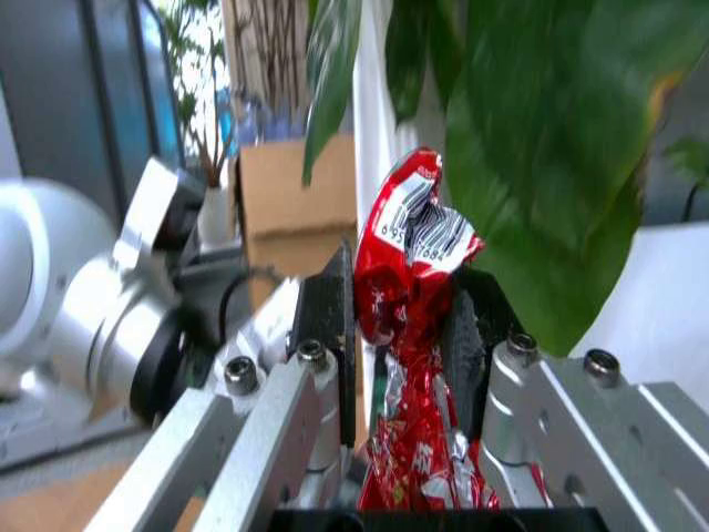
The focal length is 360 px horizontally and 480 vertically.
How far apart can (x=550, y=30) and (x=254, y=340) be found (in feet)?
0.868

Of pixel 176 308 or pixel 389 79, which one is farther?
pixel 389 79

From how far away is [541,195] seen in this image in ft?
0.875

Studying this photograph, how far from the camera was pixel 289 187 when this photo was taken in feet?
3.044

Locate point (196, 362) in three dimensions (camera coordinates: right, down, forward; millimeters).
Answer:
(-111, 50, 251)

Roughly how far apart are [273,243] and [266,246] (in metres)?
0.019

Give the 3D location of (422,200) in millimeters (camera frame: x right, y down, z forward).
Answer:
(24, -17, 121)

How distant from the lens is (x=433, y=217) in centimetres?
12.3

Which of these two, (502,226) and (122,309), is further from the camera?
(502,226)

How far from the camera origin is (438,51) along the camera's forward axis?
13.70 inches

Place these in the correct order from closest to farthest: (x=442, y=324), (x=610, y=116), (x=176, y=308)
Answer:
(x=442, y=324)
(x=610, y=116)
(x=176, y=308)

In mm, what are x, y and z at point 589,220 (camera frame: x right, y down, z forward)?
(153, -24, 227)

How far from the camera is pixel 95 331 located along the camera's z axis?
239 millimetres

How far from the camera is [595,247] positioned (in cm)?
24.4

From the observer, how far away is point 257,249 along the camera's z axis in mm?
950

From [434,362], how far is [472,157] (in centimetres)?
25.7

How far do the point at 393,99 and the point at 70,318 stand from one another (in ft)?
0.979

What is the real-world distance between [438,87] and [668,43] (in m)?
0.195

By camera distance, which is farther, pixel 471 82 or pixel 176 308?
pixel 471 82

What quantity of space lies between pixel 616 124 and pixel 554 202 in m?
0.058

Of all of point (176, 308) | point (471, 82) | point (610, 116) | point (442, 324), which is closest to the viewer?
point (442, 324)

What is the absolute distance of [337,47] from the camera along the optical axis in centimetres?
31.8

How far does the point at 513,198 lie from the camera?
11.98 inches
